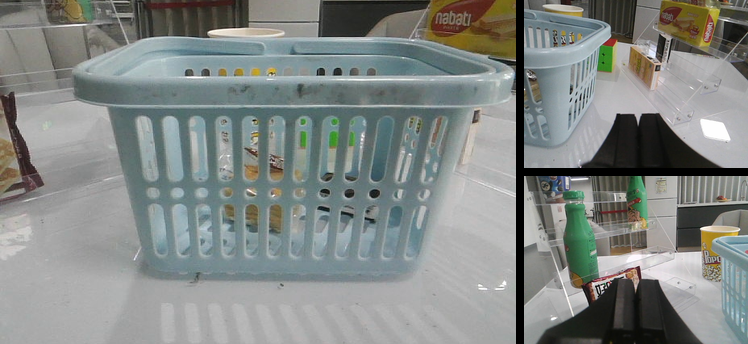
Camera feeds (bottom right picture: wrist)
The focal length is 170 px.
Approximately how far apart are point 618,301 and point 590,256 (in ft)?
0.989

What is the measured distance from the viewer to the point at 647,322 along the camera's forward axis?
6.9cm

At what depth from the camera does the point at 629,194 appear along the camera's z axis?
1.739 feet

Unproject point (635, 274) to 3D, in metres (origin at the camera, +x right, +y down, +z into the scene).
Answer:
(-0.003, 0.053, 0.403)

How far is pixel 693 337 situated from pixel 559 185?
1.573 ft

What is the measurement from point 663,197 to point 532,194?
116.16 inches

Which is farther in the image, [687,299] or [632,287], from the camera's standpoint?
[687,299]

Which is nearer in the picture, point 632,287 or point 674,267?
point 632,287

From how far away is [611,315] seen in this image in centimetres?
7.2

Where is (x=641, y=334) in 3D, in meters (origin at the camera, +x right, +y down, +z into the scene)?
(0.002, 0.032, 0.067)

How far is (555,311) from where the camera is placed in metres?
0.477

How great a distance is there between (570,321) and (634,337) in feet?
0.082

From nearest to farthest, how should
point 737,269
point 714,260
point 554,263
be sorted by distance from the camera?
1. point 737,269
2. point 554,263
3. point 714,260

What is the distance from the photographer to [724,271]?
14.64 inches

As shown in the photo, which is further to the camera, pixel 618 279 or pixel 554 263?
pixel 554 263

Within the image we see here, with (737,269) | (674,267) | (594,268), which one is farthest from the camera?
(674,267)

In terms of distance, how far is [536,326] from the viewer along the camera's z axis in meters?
0.419

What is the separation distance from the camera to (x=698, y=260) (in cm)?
81.6

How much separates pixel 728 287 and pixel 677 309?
147 millimetres

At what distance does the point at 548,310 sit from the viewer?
48.4 centimetres

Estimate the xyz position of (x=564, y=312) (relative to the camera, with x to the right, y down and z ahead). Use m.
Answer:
(-0.192, 0.163, 0.467)

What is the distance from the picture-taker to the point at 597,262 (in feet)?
1.302

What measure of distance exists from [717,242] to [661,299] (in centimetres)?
31.8
